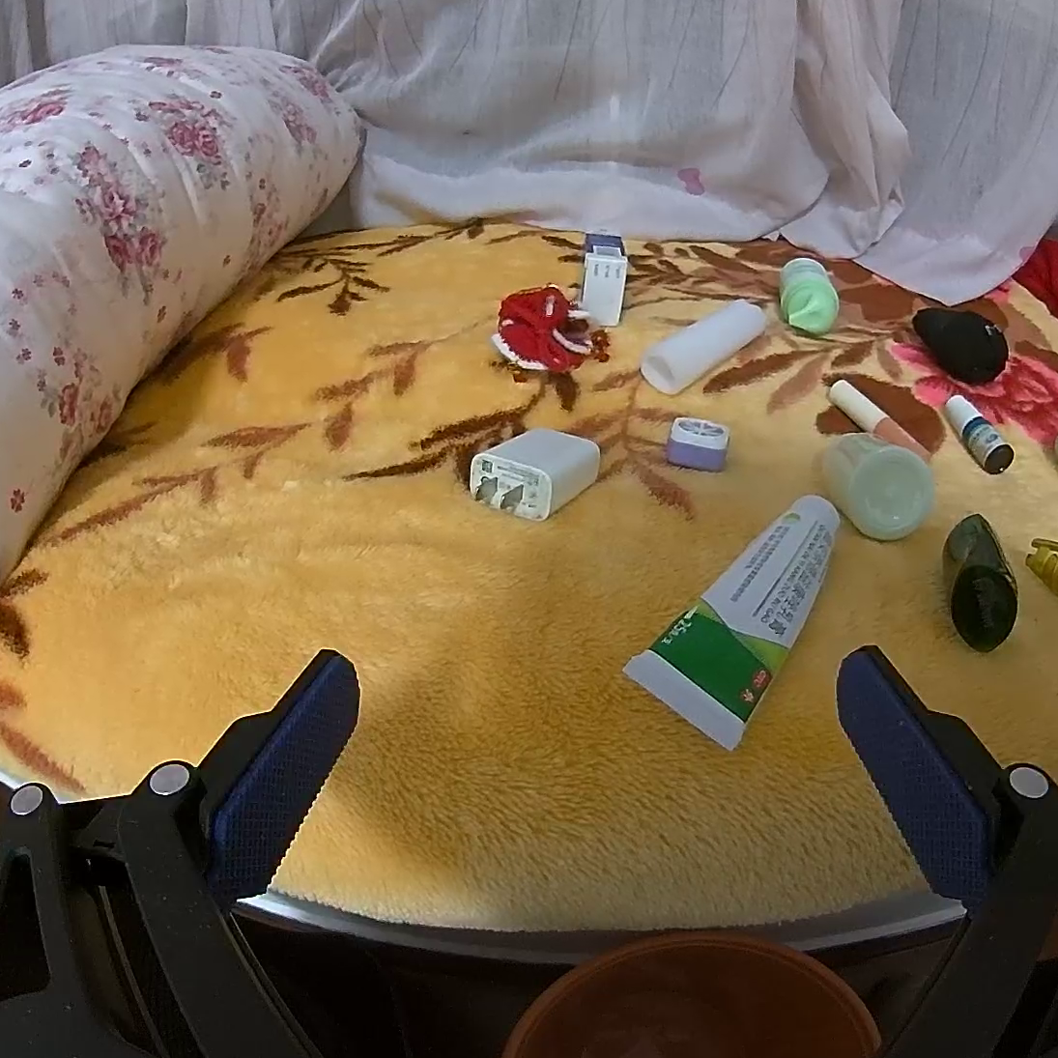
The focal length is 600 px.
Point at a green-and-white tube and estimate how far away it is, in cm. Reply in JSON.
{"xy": [741, 625], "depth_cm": 17.5}
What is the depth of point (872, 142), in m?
0.483
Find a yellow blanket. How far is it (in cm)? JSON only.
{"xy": [228, 562], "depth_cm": 20.7}
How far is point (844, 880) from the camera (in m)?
0.143
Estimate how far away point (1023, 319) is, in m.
0.527
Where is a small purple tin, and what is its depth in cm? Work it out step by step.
Position in the image: (700, 443)
Opposite edges: (667, 439), (728, 449)
Apparent size = sqrt((728 - 667)^2 + (449 - 439)^2) = 62 px
True size ≈ 3.1 cm
Distance from the camera = focal length * true size / apparent size = 600 * 3.1 / 62 = 30.0 cm
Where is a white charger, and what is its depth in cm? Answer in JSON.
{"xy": [534, 473], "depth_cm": 24.2}
